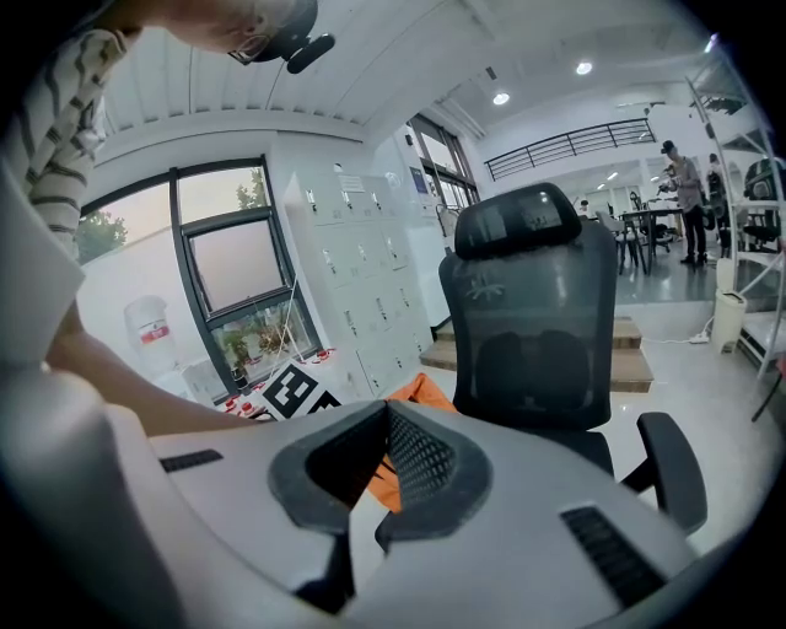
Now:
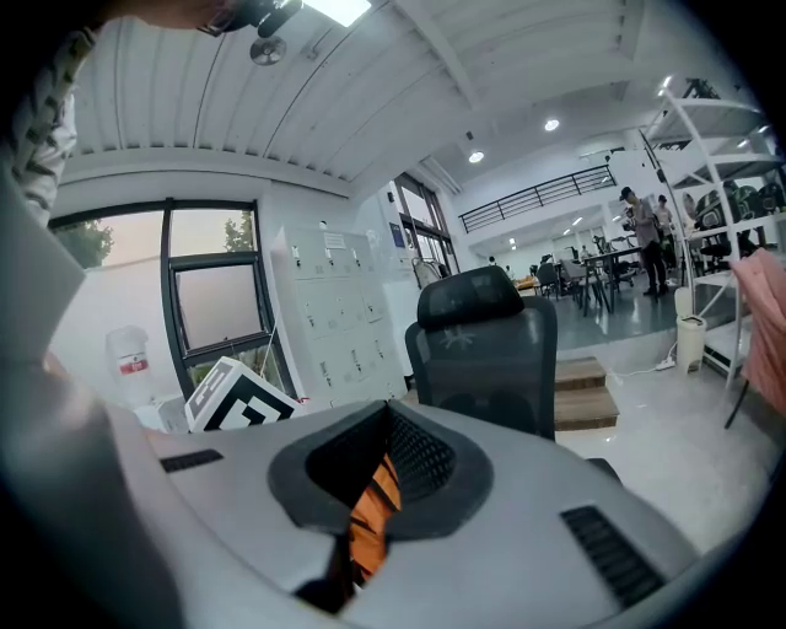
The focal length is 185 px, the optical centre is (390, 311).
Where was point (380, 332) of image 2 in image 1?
[405, 280]
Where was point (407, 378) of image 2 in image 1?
[433, 329]
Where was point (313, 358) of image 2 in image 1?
[337, 307]
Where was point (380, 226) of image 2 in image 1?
[399, 170]
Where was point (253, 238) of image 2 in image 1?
[265, 195]
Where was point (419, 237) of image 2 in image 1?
[442, 184]
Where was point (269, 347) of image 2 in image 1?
[291, 301]
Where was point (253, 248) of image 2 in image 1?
[266, 204]
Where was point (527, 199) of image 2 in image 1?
[558, 147]
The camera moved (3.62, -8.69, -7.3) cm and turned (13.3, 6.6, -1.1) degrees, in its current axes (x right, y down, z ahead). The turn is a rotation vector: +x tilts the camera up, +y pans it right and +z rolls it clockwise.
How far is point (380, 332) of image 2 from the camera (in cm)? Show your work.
In image 1: (405, 280)
Lens distortion: small
With the camera's turn undone = (405, 280) rotated by (-13.3, -6.6, 1.1) degrees = (384, 323)
Disparity in y = 323 − 332 = -9 px, too small to triangulate
Depth by eye ≈ 175.3 cm
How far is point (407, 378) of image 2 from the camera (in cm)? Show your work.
In image 1: (433, 329)
Lens distortion: small
With the camera's turn undone = (433, 329) rotated by (-13.3, -6.6, 1.1) degrees = (412, 374)
Disparity in x = 412 − 407 = 5 px, too small to triangulate
Depth by eye ≈ 195.9 cm
